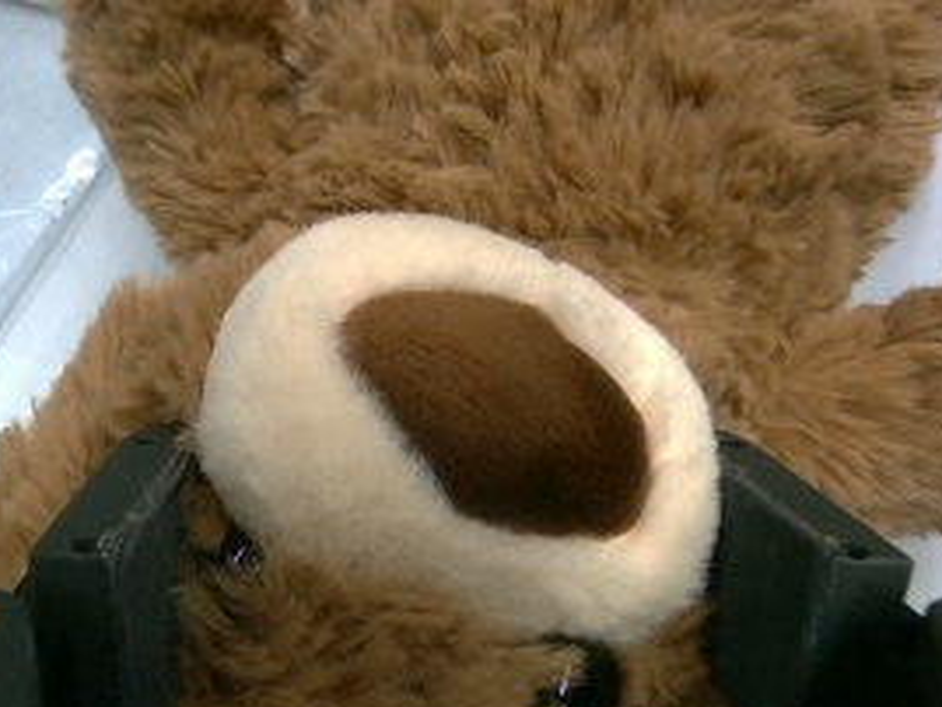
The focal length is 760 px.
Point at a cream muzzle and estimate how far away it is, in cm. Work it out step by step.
Location: (302, 421)
Edge pixels: (216, 349), (715, 490)
Apparent size = √((715 − 216)² + (490 − 349)²) = 519 px
Actual size ≈ 6.0 cm
Depth = focal length × actual size ÷ apparent size = 760 × 6.0 ÷ 519 = 8.8 cm
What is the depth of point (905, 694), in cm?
6.8
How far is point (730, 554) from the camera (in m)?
0.085
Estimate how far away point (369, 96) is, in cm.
14.7
